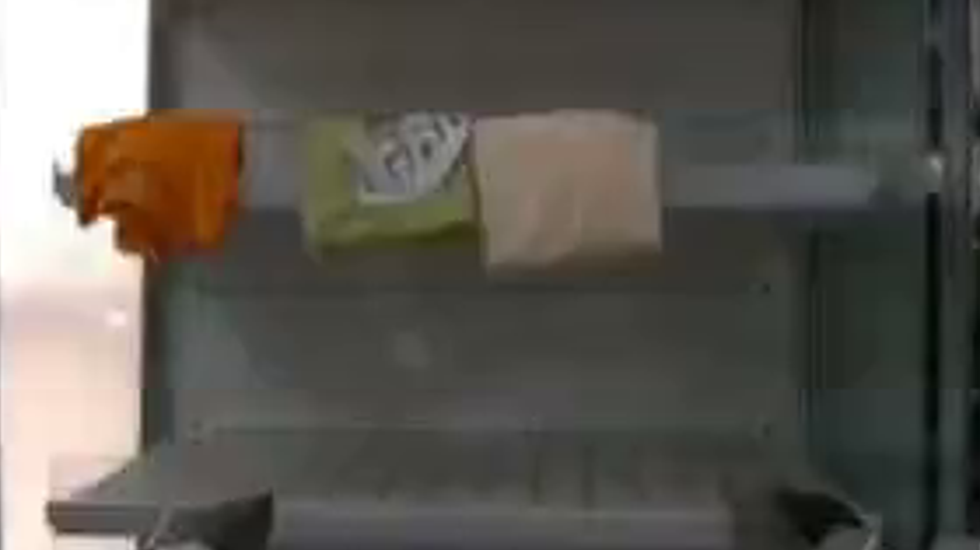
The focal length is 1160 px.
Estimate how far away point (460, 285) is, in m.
1.609
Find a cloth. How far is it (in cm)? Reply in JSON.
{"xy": [568, 166], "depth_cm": 122.7}
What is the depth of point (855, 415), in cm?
136.6
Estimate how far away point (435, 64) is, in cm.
162.4
